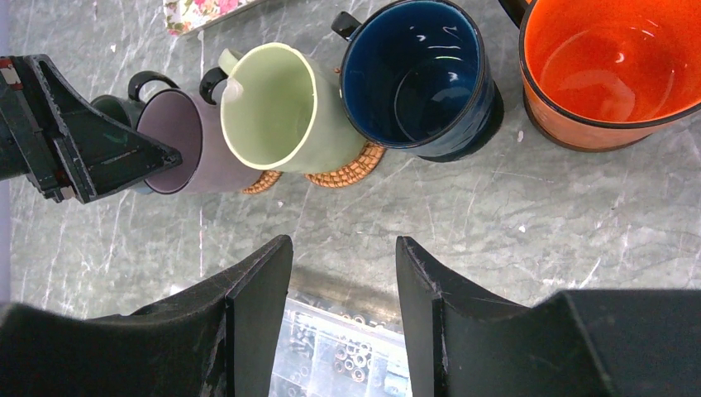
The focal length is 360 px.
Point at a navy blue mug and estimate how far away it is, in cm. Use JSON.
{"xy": [419, 91], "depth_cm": 28.7}
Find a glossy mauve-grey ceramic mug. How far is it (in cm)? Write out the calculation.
Position in the image: (178, 120)
Endpoints: (197, 95), (200, 192)
Apparent span = √((200 − 197)² + (192 − 95)²) = 97 px
Physical span ≈ 8.0 cm
Distance = focal length × physical span / apparent span = 360 × 8.0 / 97 = 29.7 cm
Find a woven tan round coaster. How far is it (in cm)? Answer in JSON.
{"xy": [356, 169], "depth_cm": 31.6}
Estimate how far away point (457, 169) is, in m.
0.284
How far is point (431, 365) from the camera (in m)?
0.078
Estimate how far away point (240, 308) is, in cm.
8.5
